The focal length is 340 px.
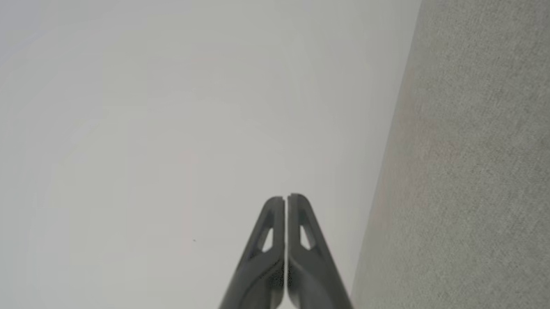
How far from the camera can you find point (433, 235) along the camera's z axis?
271 mm

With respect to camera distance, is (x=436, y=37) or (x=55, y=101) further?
(x=55, y=101)

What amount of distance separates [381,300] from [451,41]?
28.8 cm

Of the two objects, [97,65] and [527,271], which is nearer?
[527,271]

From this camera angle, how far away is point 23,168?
532 mm

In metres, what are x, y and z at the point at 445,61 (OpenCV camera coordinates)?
(0.134, -0.073, 0.263)

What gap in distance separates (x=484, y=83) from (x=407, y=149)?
127 millimetres

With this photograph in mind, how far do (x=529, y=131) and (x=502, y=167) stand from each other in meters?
0.028

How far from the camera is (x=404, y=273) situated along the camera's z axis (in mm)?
327

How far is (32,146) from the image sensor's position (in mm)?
520

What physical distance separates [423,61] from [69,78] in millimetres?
465

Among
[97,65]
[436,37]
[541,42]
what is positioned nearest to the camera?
[541,42]

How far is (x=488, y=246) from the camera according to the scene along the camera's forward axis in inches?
8.08

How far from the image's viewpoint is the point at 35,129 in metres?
0.510

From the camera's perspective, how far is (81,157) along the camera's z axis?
535 mm

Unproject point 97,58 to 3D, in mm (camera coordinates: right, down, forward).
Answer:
(-250, -136, 477)

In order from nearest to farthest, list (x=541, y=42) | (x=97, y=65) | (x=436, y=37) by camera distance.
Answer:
(x=541, y=42), (x=436, y=37), (x=97, y=65)

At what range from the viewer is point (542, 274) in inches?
6.50

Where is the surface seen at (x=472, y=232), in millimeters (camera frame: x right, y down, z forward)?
(129, 51, 222)

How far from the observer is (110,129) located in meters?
0.522

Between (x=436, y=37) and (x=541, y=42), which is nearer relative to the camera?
(x=541, y=42)

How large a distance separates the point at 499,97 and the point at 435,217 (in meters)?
0.111

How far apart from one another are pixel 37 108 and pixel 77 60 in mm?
98
